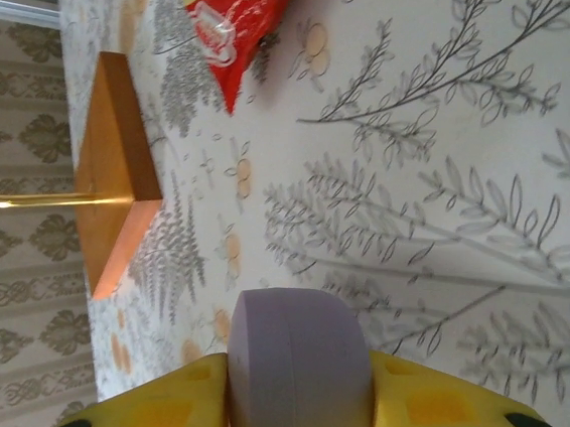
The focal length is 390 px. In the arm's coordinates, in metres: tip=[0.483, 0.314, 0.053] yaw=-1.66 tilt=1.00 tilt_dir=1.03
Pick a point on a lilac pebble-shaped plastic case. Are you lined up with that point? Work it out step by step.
Lilac pebble-shaped plastic case: at (298, 350)
Where the gripper would land if it went straight down: (387, 343)
Error right in the image ~ 0.013 m (measured in the arm's xy plane; from this camera angle, the point appears left of the landing spot)
Error up in the image ~ 0.011 m
Image right, in the arm's axes = (cos(yaw), sin(yaw)) = (cos(-1.66), sin(-1.66)) = (-0.089, -0.996)
Image up, in the arm's axes = (-sin(yaw), cos(yaw)) = (0.996, -0.089)
Move = error right * image right + error up * image up = 0.013 * (-0.089, -0.996) + 0.011 * (0.996, -0.089) = (0.010, -0.014) m
Goal = tip + move = (0.483, 0.314) + (0.010, -0.014) = (0.493, 0.300) m
Length of the move = sqrt(0.010**2 + (-0.014)**2) = 0.017 m
Lined up (within 0.02 m)? 0.017 < 0.02, so yes
